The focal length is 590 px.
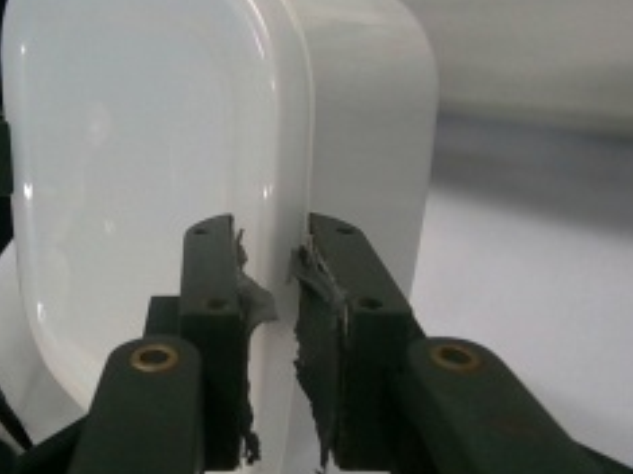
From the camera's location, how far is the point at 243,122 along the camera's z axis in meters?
0.095

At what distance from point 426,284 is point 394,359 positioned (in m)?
0.210

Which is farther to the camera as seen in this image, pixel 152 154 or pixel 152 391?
pixel 152 154

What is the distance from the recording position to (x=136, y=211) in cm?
14.6

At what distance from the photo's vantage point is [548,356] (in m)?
0.239

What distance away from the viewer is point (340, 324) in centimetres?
7.7

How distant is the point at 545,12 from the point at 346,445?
0.290 metres

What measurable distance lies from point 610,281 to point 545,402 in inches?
2.08

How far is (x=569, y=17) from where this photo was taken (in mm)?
299

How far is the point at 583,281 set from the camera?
248 millimetres

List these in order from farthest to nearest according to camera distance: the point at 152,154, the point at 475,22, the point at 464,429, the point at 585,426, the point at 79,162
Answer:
the point at 475,22 → the point at 585,426 → the point at 79,162 → the point at 152,154 → the point at 464,429

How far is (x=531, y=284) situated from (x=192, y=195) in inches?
7.03

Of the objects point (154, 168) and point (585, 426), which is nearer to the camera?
point (154, 168)

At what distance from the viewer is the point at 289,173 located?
93 millimetres

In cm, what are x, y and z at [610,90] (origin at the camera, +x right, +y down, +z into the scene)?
(12.2, -6.2, 26.9)

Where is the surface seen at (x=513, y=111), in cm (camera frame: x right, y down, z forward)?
(9.1, -5.9, 29.4)

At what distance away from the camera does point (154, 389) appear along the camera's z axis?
0.197 ft
